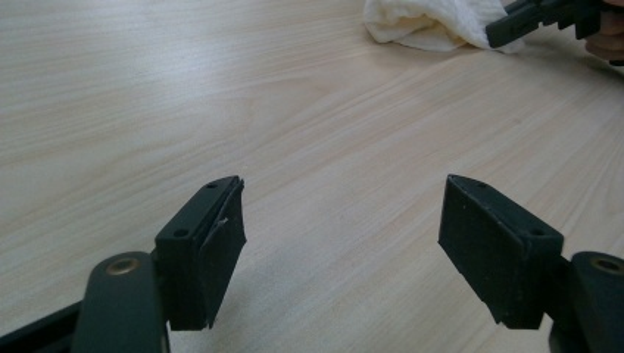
front-most of the cloth at (x=433, y=24), the point at (x=50, y=306):
The point at (x=50, y=306)
proximity winner the point at (x=604, y=46) vs the point at (x=133, y=299):
The point at (x=133, y=299)
farthest of the point at (x=532, y=246) and the point at (x=190, y=93):
The point at (x=190, y=93)
proximity winner the point at (x=215, y=99) vs the point at (x=504, y=289):
The point at (x=504, y=289)
3D distance between the point at (x=532, y=246) and the cloth at (x=433, y=24):
27 centimeters
